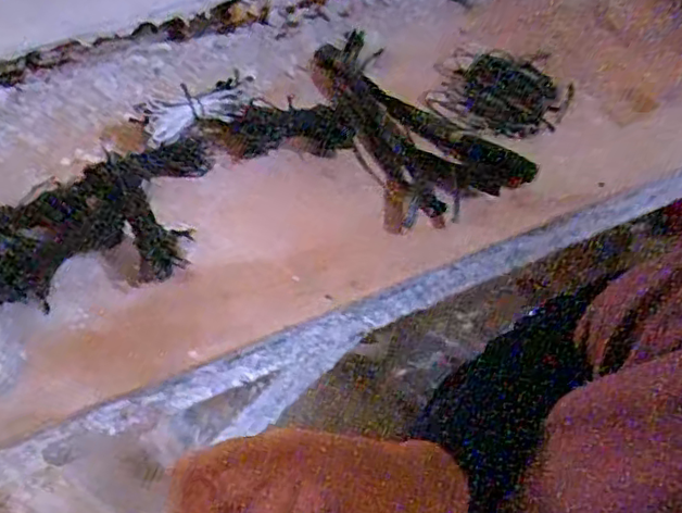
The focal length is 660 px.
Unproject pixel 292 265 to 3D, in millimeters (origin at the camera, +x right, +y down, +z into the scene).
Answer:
(-50, 10, 686)

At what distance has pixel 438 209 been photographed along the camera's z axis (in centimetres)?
73.7

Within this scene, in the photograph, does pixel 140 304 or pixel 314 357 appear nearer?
pixel 140 304

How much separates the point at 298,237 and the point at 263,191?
6.8 cm

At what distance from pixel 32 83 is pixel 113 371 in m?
0.399

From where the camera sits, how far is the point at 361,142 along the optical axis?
29.85 inches

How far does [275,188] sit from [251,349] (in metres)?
0.189

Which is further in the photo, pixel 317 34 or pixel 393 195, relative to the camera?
pixel 317 34

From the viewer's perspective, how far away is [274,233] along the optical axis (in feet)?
2.299

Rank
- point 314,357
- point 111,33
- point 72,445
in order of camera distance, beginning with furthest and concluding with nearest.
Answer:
point 111,33
point 314,357
point 72,445

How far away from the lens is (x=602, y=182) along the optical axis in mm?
756

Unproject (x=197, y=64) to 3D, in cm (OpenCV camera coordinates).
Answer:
(-17.8, -23.7, 82.1)

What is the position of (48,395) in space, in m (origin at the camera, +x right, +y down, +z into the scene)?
(-0.259, 0.123, 0.588)

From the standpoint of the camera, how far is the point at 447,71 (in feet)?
2.862

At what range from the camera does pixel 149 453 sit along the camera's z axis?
657 mm

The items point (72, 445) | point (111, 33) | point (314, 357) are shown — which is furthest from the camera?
point (111, 33)

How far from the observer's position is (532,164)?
2.503 feet

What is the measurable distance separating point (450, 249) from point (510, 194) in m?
0.099

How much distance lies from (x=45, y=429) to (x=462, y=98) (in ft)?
1.938

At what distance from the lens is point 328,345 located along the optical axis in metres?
0.721

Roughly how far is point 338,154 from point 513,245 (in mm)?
221

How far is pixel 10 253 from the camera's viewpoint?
2.085ft

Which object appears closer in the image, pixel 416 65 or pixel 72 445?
pixel 72 445
